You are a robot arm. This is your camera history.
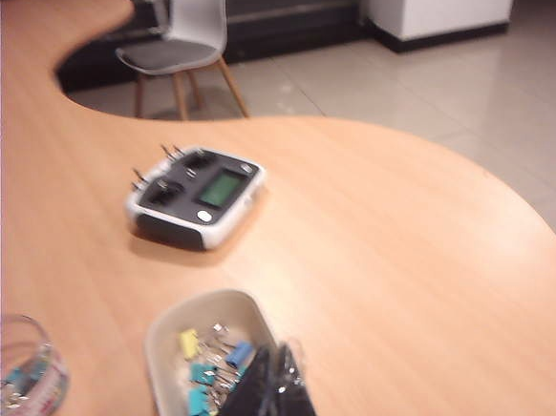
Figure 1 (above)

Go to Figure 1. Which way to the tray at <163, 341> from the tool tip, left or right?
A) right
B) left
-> B
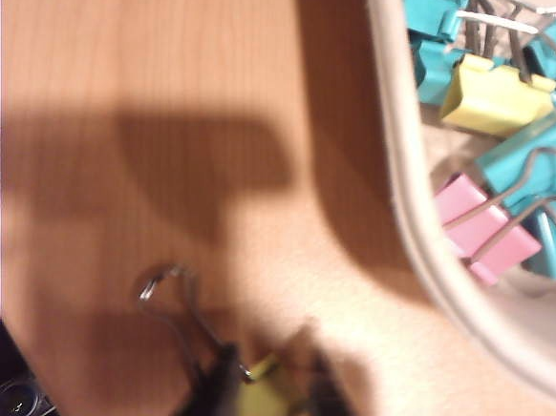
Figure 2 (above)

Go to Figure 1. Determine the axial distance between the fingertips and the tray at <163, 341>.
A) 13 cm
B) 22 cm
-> B
